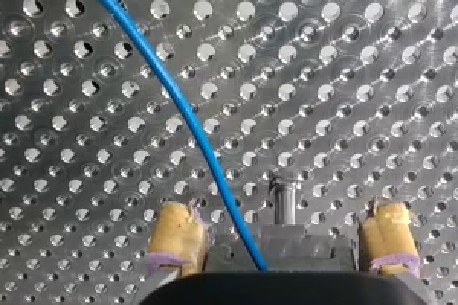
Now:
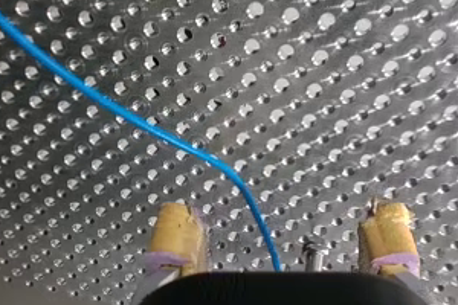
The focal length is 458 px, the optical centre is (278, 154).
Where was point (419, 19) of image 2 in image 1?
out of view
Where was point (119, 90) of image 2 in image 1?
out of view
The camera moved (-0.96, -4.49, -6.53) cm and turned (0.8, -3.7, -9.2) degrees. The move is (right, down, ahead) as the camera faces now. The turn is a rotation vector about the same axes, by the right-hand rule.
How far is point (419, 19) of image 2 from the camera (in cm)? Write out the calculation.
Match in image 1: out of view, so can't triangulate
Estimated depth ≈ 24.3 cm
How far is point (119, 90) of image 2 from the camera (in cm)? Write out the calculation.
Match in image 1: out of view, so can't triangulate
Estimated depth ≈ 29.5 cm
